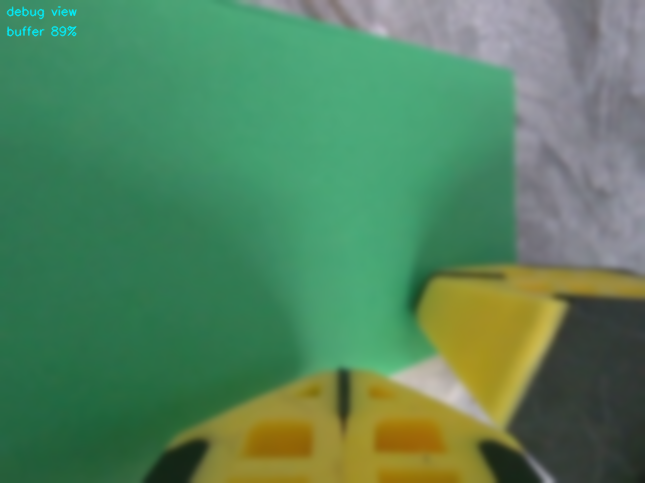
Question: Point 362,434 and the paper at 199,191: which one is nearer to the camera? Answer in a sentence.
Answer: Of point 362,434 and the paper at 199,191, the one in front from the camera's view is point 362,434.

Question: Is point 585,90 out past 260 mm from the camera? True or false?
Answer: false

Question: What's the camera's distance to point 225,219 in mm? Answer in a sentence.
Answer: The estimated depth of point 225,219 from the camera is 93 mm.

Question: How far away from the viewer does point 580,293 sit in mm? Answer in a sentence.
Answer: The distance between the camera and point 580,293 comes out to 101 mm.

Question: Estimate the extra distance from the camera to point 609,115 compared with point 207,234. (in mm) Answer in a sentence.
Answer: How much farther point 609,115 is than point 207,234 from the camera: 122 mm.

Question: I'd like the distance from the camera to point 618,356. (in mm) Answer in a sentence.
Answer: Looking through the camera, point 618,356 is about 94 mm away.

